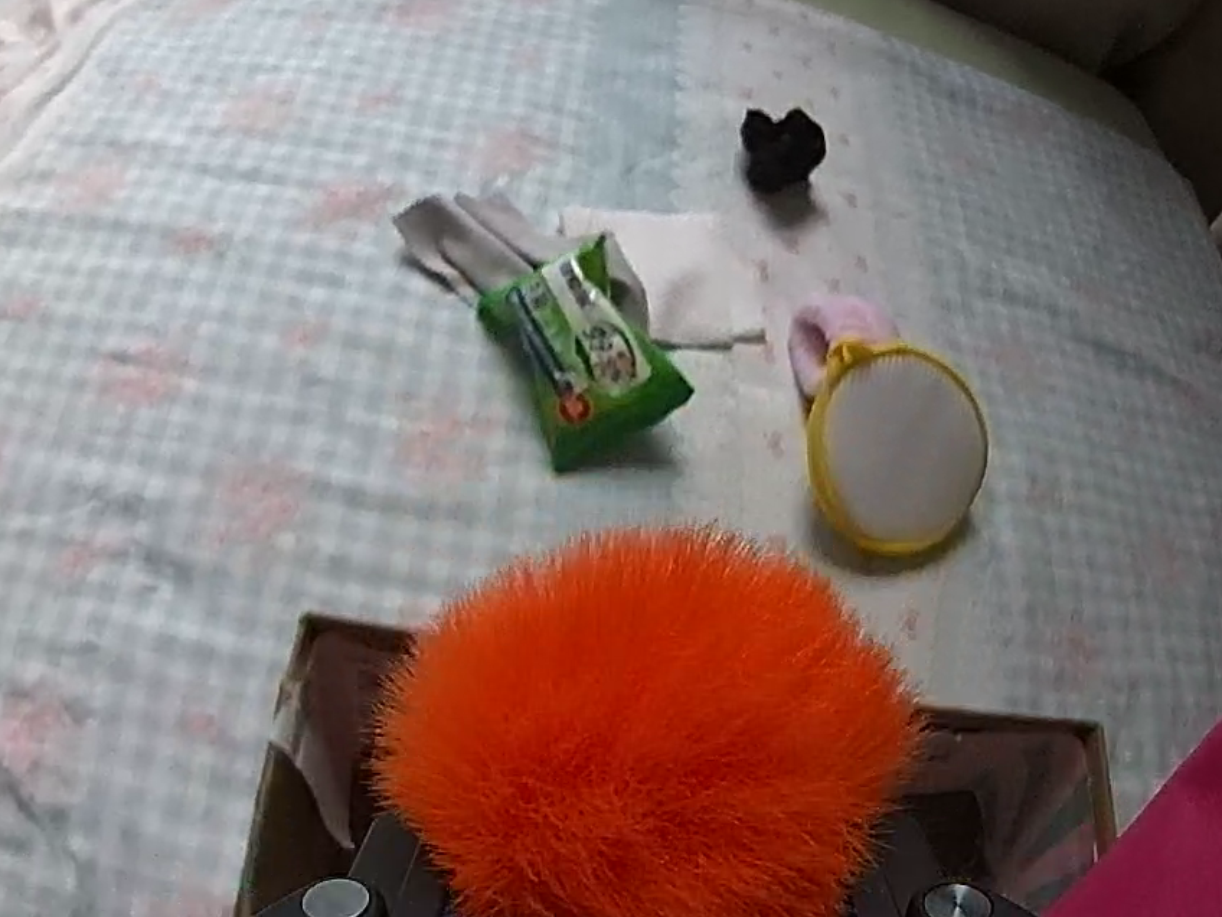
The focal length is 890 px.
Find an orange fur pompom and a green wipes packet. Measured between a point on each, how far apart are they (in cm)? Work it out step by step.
Orange fur pompom: at (644, 747), depth ≈ 7.8 cm
Green wipes packet: at (604, 382), depth ≈ 42.9 cm
Difference across the image ≈ 8.7 cm
Depth difference = 42.9 - 7.8 = 35.1 cm
Distance = √(difference across the image² + depth difference²) = √(8.7² + 35.1²) = 36.2 cm
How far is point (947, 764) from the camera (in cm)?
35.7
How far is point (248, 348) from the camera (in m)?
0.423
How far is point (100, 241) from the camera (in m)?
0.427
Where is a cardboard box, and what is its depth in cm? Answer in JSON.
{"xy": [1012, 799], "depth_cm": 37.2}
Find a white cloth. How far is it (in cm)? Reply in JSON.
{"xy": [701, 284], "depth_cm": 50.6}
